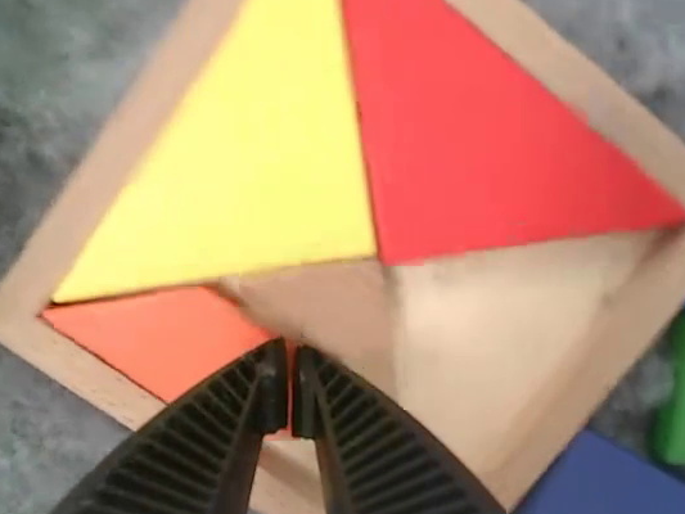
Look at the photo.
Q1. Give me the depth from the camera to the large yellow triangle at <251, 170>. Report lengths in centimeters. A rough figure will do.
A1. 12

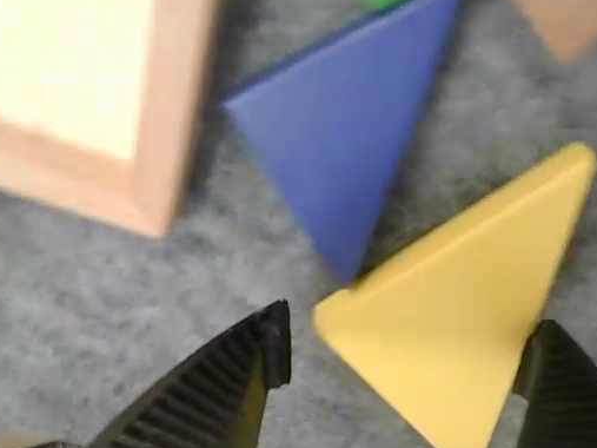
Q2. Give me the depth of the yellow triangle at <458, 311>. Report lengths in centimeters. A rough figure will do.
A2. 12

